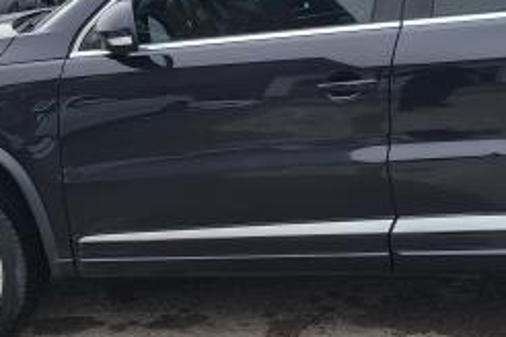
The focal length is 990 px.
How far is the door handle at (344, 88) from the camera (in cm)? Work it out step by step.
Opposite edges: (317, 88), (378, 84)
Real span ≈ 18.5 cm
Span in the image = √((378 - 317)² + (88 - 84)²) = 61 px
Distance = focal length · real span / span in the image = 990 · 18.5 / 61 = 300.2 cm
